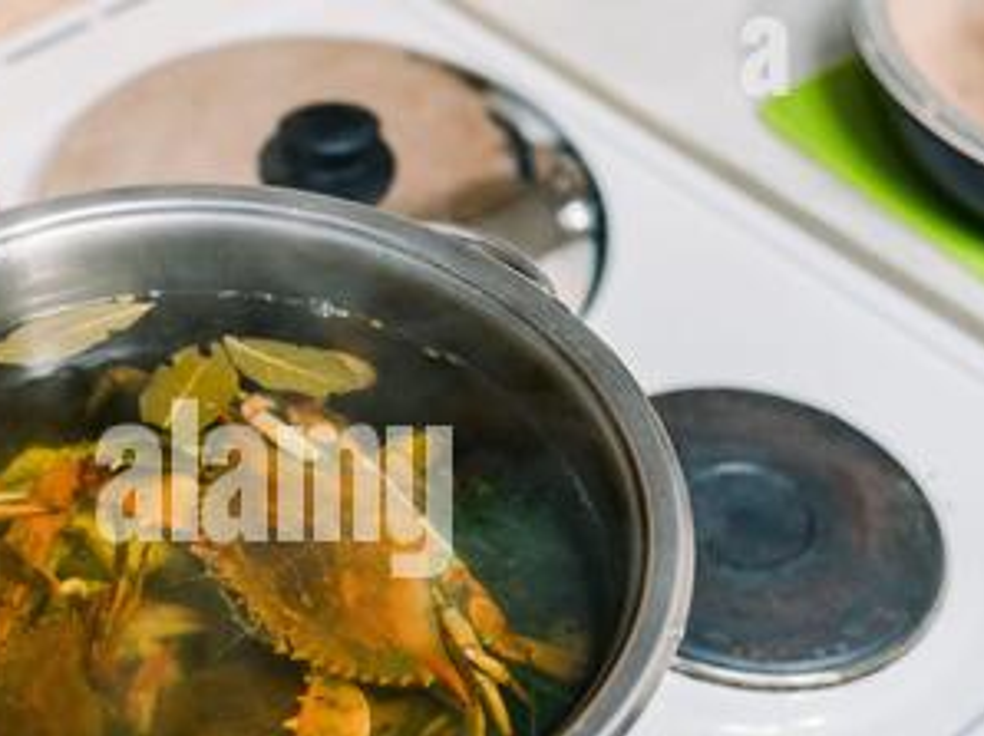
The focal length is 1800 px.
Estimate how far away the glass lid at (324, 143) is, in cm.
94.3
